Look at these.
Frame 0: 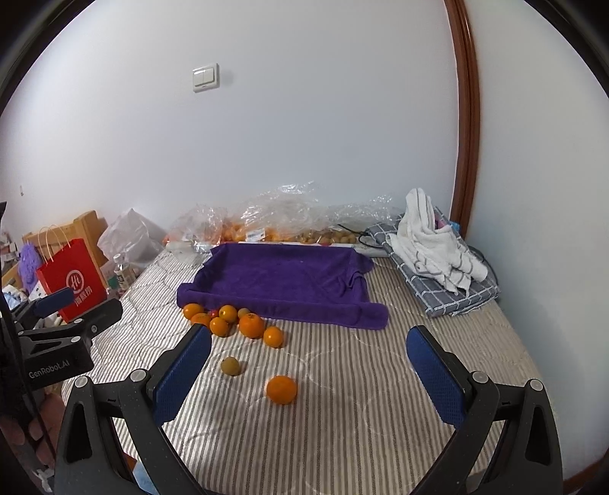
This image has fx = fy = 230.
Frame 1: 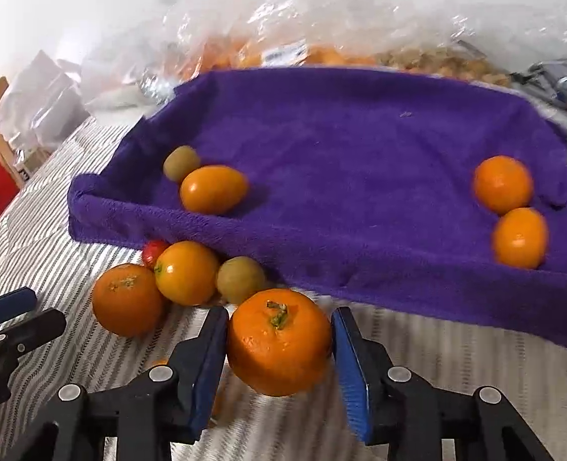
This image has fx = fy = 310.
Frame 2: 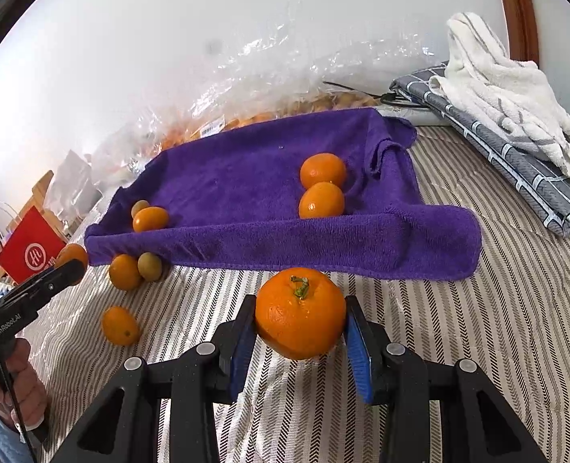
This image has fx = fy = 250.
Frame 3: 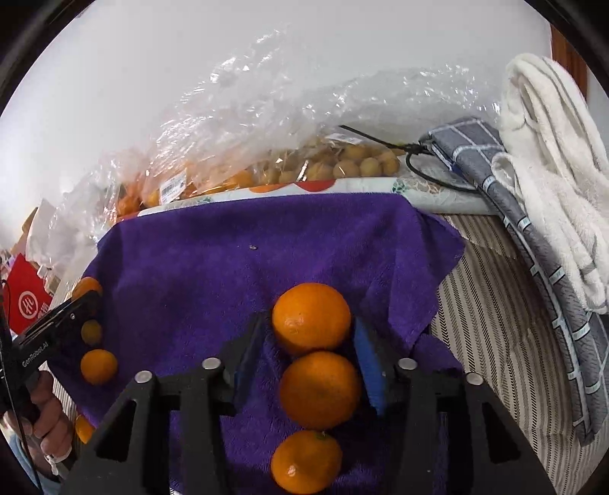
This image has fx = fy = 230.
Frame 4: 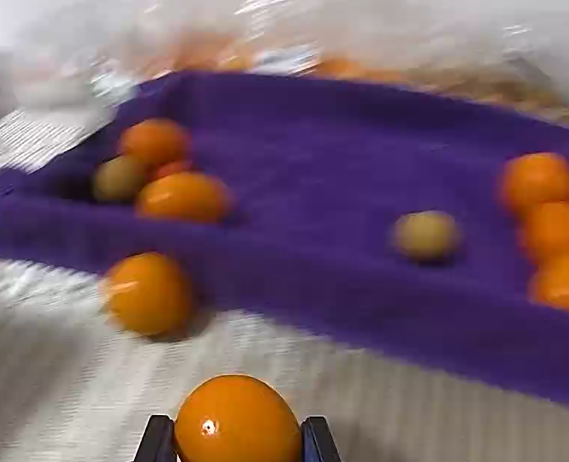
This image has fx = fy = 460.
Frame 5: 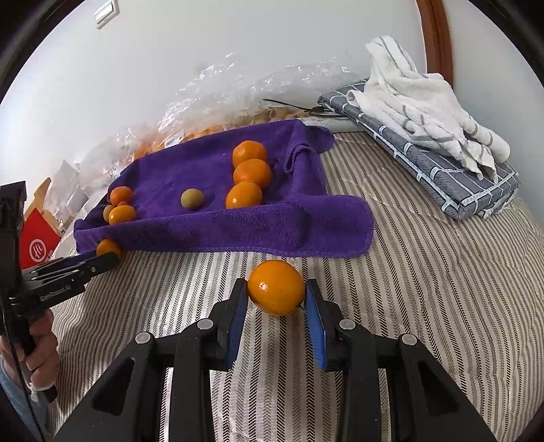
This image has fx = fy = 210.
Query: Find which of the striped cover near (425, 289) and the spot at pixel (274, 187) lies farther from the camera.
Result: The spot at pixel (274, 187)
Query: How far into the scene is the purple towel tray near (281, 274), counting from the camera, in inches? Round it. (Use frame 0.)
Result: About 20 inches
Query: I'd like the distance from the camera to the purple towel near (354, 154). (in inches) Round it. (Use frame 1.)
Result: About 9 inches
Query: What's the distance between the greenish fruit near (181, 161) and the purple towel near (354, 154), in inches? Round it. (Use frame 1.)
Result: About 5 inches
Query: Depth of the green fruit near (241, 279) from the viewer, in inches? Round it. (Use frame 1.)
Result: About 6 inches
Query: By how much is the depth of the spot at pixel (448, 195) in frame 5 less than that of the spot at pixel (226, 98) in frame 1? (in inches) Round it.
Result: 6 inches
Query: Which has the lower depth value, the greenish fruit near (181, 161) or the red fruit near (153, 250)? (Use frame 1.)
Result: The red fruit
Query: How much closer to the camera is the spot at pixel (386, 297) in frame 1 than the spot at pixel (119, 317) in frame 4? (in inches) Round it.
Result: 1 inch
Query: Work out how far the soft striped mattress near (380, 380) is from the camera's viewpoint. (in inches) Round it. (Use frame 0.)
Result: About 11 inches
